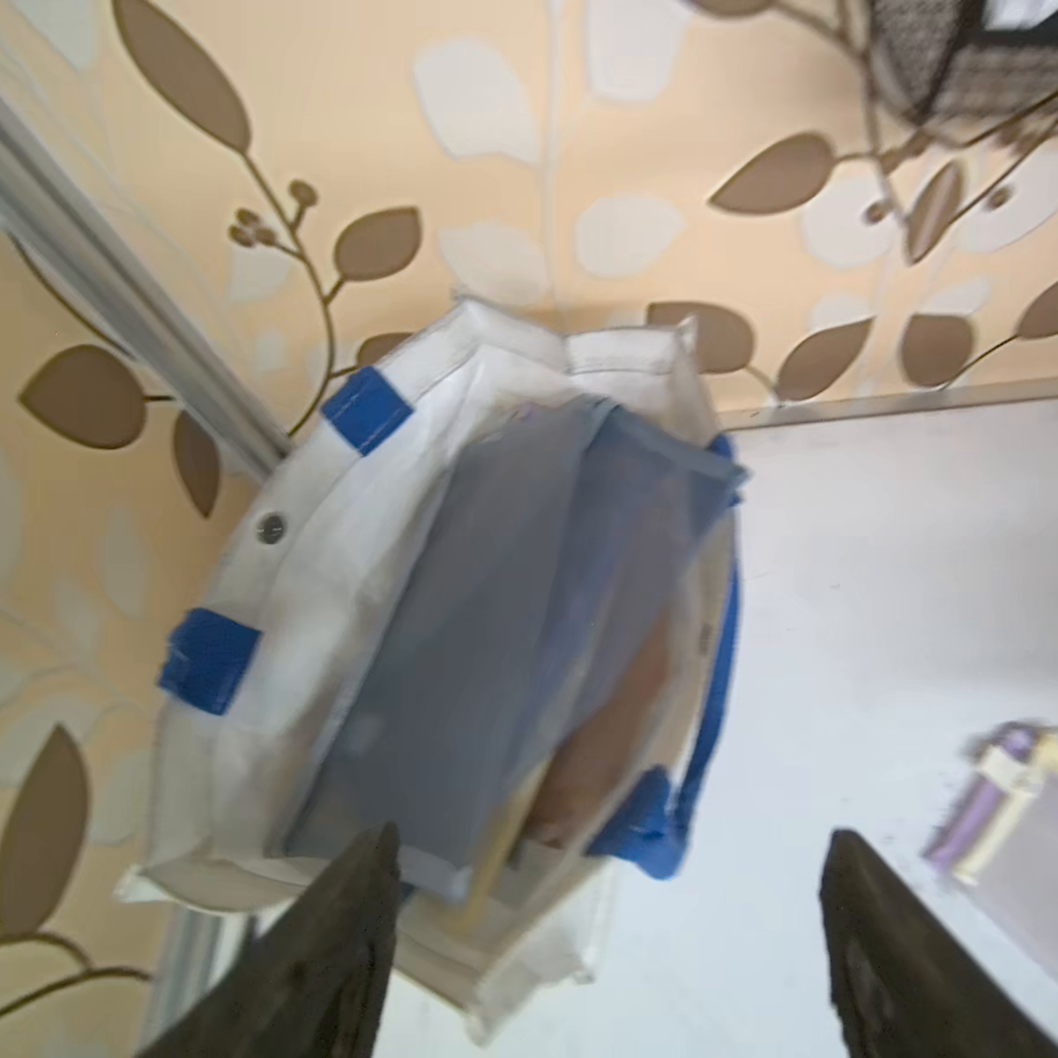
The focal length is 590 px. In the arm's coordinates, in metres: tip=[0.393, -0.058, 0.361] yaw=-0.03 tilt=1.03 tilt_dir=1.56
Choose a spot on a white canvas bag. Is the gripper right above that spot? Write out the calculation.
White canvas bag: at (279, 567)
Spot straight below the gripper: (634, 911)
Error right in the image ≈ -0.175 m
Error up in the image ≈ 0.137 m
Image right, in the arm's axes = (cos(yaw), sin(yaw)) = (cos(-0.03), sin(-0.03)) = (1.000, -0.030)
Image up, in the arm's axes = (-sin(yaw), cos(yaw)) = (0.030, 1.000)
Move = error right · image right + error up · image up = -0.175 · (1.000, -0.030) + 0.137 · (0.030, 1.000) = (-0.171, 0.142) m
Target = tip + move = (0.393, -0.058) + (-0.171, 0.142) = (0.222, 0.084) m
Length of the move = √((-0.171)² + 0.142²) = 0.222 m
Lined up (within 0.02 m)? 0.222 ≥ 0.02, so no
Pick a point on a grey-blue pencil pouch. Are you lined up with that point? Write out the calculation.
Grey-blue pencil pouch: at (500, 642)
Spot straight below the gripper: (634, 911)
Error right in the image ≈ -0.059 m
Error up in the image ≈ 0.099 m
Image right, in the arm's axes = (cos(yaw), sin(yaw)) = (cos(-0.03), sin(-0.03)) = (1.000, -0.030)
Image up, in the arm's axes = (-sin(yaw), cos(yaw)) = (0.030, 1.000)
Move = error right · image right + error up · image up = -0.059 · (1.000, -0.030) + 0.099 · (0.030, 1.000) = (-0.056, 0.101) m
Target = tip + move = (0.393, -0.058) + (-0.056, 0.101) = (0.337, 0.043) m
Length of the move = √((-0.056)² + 0.101²) = 0.115 m
Lined up (within 0.02 m)? 0.115 ≥ 0.02, so no
